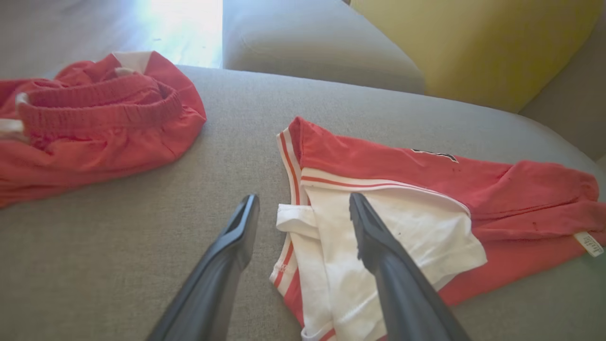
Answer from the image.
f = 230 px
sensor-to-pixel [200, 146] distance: 22.7 cm
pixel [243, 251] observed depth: 8.1 cm
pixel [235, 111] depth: 27.5 cm
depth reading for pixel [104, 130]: 15.9 cm
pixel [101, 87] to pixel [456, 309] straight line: 35.2 cm
